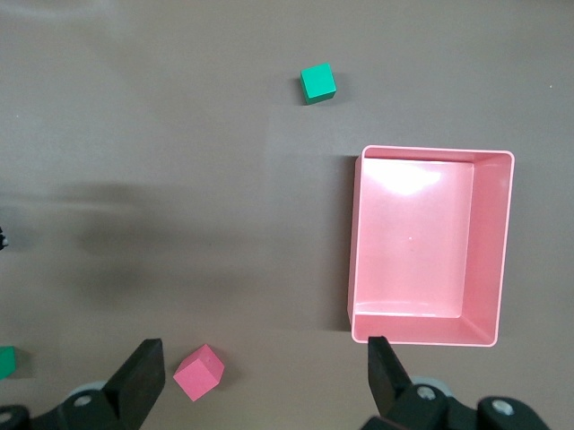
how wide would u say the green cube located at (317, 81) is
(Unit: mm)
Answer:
About 54 mm.
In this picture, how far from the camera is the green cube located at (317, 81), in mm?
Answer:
Its depth is about 578 mm.
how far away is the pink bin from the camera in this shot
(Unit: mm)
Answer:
I'd estimate 646 mm.
